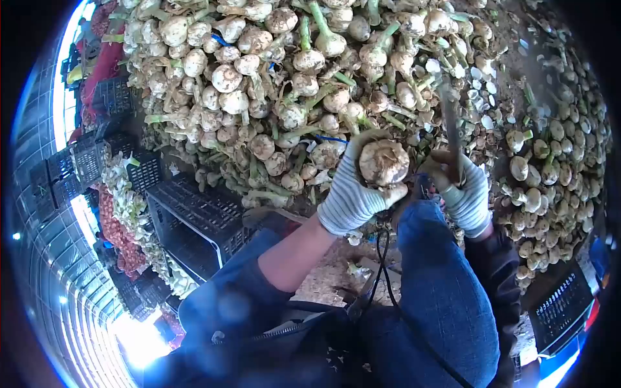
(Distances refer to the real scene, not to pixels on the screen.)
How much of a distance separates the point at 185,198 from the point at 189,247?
0.838ft

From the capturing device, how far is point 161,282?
1.730 m

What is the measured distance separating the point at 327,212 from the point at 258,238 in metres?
0.350

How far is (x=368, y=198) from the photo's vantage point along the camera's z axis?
223 mm

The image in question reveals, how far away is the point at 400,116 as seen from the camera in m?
0.403

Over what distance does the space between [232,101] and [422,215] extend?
41.2cm

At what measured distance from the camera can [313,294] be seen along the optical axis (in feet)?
2.632

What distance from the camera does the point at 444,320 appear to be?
14.8 cm

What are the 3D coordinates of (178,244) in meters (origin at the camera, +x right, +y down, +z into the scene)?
(-0.620, 0.200, 0.722)

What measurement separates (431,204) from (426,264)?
0.161m

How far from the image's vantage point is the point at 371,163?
0.219m

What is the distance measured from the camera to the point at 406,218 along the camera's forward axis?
0.387 metres

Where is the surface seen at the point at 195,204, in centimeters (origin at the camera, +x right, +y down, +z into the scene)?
(-41.8, 1.4, 59.7)

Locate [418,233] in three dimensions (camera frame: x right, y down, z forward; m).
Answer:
(0.186, 0.061, 0.325)

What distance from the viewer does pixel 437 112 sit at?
36.2cm

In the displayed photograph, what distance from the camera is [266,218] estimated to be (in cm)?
56.3
